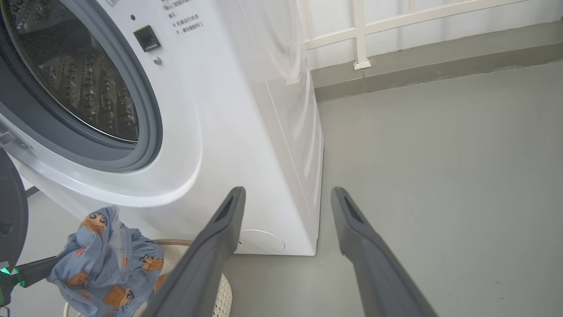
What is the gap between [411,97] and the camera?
83.5 centimetres

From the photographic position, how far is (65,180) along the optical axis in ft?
1.379

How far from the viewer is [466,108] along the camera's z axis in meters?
0.677

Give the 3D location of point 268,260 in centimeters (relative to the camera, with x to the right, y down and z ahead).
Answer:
(-2.7, 22.6, 48.1)

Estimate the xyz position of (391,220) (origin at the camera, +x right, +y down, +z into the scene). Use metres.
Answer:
(0.238, 0.136, 0.467)

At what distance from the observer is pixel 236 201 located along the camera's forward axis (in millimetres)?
94

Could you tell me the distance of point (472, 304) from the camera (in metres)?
0.318

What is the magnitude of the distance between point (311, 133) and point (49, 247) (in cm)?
102.7

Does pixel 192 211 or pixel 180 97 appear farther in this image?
pixel 192 211

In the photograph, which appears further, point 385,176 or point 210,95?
point 385,176

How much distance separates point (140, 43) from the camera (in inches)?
8.66

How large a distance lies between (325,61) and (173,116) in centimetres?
93.4

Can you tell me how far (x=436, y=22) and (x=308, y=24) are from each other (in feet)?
1.788

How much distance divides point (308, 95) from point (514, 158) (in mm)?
508

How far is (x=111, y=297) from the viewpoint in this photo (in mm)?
308

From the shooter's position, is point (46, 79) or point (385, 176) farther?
point (385, 176)

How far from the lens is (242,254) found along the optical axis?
0.507 metres

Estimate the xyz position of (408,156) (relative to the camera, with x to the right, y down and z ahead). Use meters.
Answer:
(0.352, -0.003, 0.596)

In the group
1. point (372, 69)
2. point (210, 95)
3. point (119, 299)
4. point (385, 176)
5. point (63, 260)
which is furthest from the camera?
point (372, 69)

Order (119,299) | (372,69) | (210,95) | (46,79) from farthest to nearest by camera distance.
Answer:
(372,69)
(46,79)
(119,299)
(210,95)

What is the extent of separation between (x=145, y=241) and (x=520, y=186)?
75.3 cm

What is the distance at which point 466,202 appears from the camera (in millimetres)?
445

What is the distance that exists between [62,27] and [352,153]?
0.781 meters
